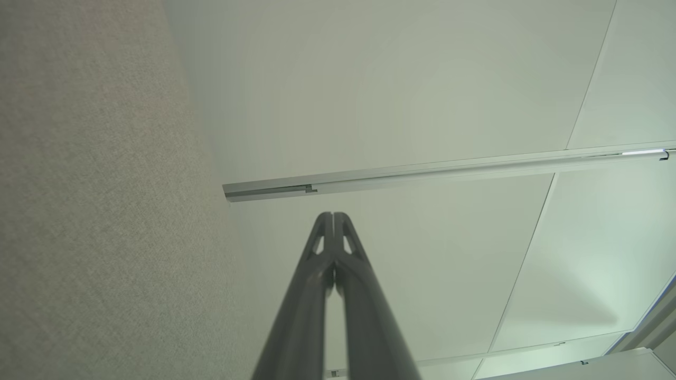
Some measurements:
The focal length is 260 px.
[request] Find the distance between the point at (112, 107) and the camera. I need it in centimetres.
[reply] Approximately 18.7 cm.
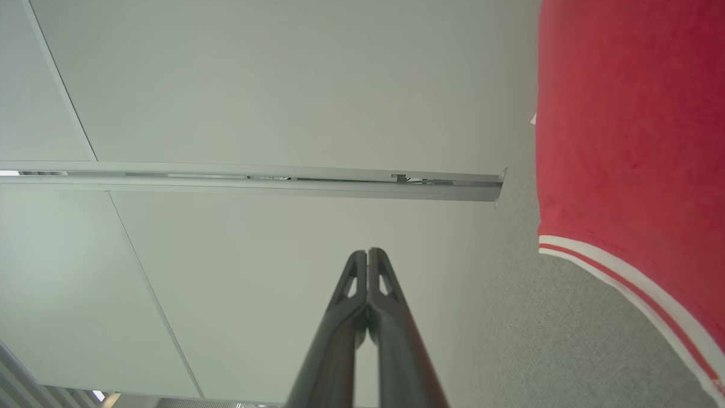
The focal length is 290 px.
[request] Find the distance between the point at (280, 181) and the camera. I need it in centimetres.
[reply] Approximately 75.6 cm.
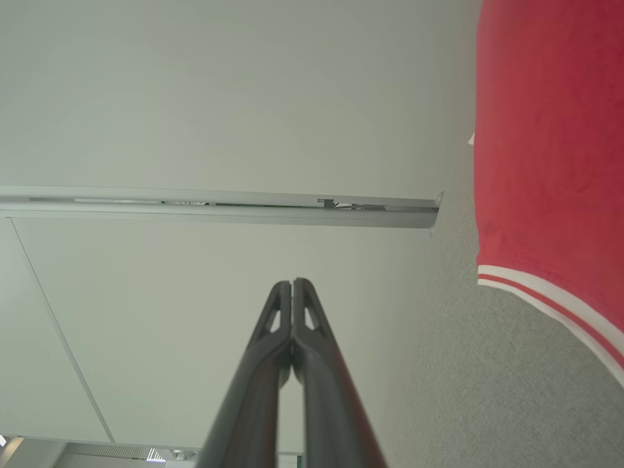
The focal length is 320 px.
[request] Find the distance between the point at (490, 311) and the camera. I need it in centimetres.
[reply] Approximately 26.8 cm.
